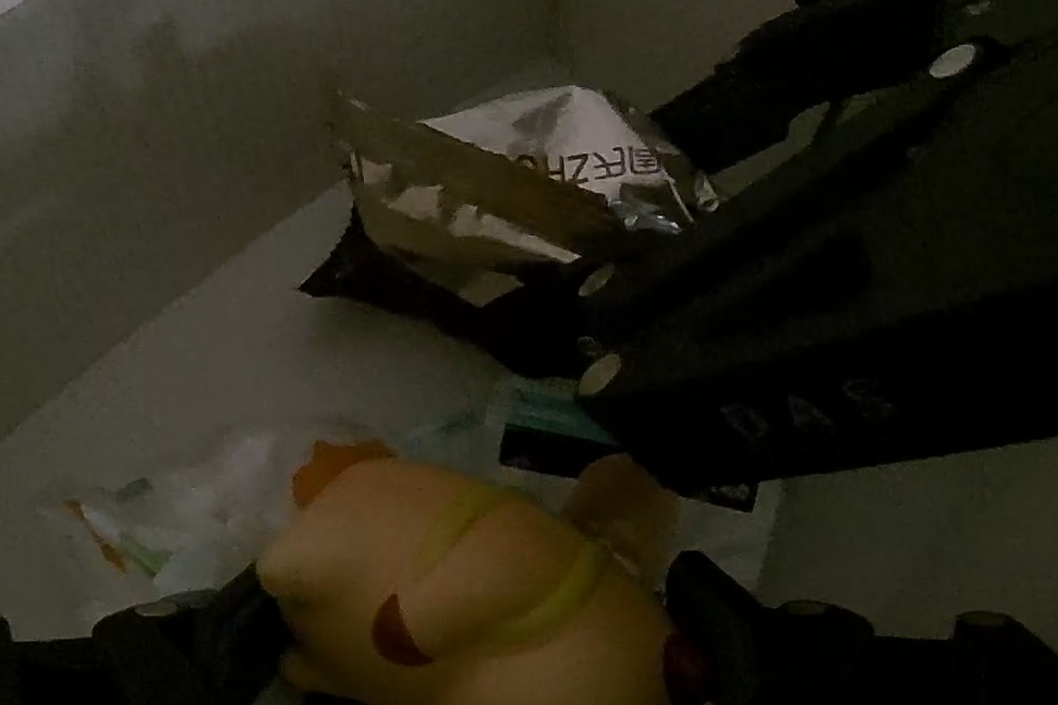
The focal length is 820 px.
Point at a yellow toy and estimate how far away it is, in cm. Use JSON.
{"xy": [494, 617], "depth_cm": 11.8}
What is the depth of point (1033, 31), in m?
0.08
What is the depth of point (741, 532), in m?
0.20
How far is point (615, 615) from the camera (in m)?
0.12
